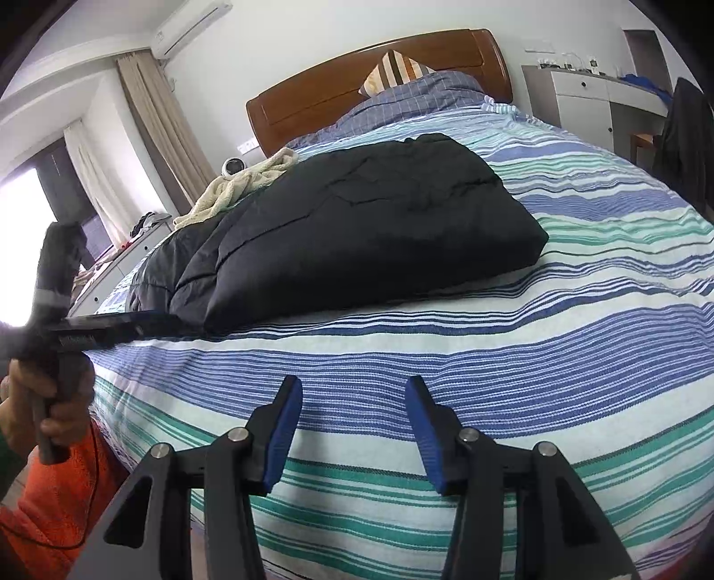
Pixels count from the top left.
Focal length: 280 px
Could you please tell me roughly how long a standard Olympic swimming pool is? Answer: A standard Olympic swimming pool is 50 metres long.
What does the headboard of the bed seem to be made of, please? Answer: It seems to be made of wood.
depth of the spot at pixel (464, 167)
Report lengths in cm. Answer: 18.3 centimetres
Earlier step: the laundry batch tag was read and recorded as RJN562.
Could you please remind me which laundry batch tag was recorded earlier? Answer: The recorded laundry batch tag was RJN562.
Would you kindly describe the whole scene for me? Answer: A bed with blue, green and white striped bedding fills most of the view, and a puffy black item lies on top of it. Curtains and a bright window are on the left, and a white and grey desk stands on the right. Gripper jaws are in the foreground, and a hand holding a dark device is at the left edge.
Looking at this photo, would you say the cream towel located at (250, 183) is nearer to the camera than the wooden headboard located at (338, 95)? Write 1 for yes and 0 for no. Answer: 1
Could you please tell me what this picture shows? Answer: It shows a bedroom seen from behind a pair of dark gripper jaws, with a black padded item lying on a bed with striped bedding.
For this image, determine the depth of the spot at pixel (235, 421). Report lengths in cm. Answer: 13.9 centimetres
